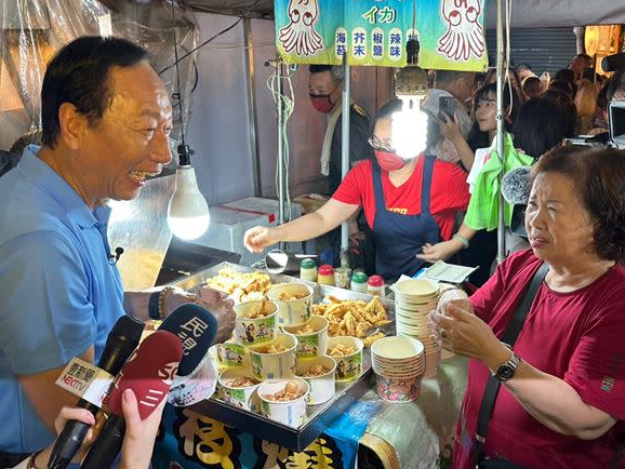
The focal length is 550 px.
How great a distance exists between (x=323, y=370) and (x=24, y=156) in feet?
4.26

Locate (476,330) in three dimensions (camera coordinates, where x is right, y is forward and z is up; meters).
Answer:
(0.52, 1.70, -0.30)

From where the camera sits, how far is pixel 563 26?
206 inches

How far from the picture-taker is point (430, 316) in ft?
6.12

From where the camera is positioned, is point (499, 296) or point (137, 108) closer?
point (137, 108)

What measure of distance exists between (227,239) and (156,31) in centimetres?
177

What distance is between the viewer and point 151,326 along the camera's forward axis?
2604 mm

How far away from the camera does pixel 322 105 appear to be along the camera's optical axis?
553 centimetres

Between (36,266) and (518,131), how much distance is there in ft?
10.7

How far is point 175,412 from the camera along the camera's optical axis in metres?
2.46

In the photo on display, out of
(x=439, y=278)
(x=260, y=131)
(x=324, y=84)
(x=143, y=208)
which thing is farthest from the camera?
(x=260, y=131)

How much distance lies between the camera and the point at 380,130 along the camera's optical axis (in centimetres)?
343

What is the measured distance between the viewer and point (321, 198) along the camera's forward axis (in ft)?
22.4

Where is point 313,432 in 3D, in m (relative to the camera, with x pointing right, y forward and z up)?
(0.01, 2.02, -0.72)

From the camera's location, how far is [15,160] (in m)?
3.34

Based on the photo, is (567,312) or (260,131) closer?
(567,312)

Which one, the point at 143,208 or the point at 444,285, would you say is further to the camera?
the point at 143,208

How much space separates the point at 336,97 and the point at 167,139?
403 centimetres

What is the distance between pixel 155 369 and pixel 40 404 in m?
0.49

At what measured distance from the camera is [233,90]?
258 inches

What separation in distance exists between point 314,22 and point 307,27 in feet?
0.19

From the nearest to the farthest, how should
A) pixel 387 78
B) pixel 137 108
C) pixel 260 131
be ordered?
pixel 137 108
pixel 260 131
pixel 387 78

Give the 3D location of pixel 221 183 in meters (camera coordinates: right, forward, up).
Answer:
(-1.08, 6.64, 0.62)
